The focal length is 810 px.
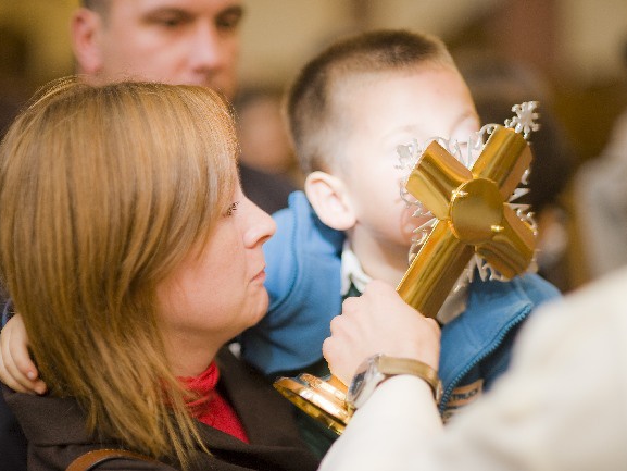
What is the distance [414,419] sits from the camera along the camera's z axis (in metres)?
0.87

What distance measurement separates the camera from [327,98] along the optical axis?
4.59 ft

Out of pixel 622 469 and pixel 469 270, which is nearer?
pixel 622 469

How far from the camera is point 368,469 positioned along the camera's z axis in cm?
79

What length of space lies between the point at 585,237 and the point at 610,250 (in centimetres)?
61

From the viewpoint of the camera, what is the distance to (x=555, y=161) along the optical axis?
2038 millimetres

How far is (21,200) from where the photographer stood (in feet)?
3.51

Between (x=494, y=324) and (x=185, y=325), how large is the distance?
0.46 metres

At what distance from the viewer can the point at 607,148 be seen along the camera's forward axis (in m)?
4.91

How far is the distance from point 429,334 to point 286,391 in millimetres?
222

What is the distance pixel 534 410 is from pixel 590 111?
4.91 metres

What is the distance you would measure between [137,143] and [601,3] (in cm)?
476

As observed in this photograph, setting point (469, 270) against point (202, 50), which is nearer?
point (469, 270)

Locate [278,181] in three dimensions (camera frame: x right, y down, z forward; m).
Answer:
(-0.08, -0.12, 1.77)

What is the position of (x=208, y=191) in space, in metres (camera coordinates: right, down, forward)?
(-0.14, -0.06, 1.11)

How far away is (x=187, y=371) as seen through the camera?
3.94 feet

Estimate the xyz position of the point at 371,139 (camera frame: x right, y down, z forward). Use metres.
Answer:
(0.09, -0.15, 1.29)

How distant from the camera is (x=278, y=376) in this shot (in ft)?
4.47

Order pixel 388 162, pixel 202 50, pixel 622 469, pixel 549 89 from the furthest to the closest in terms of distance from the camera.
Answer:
pixel 549 89, pixel 202 50, pixel 388 162, pixel 622 469

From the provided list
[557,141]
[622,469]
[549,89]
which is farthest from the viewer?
[549,89]

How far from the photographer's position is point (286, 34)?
528 centimetres

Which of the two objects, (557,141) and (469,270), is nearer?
(469,270)

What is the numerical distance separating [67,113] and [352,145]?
0.46 meters
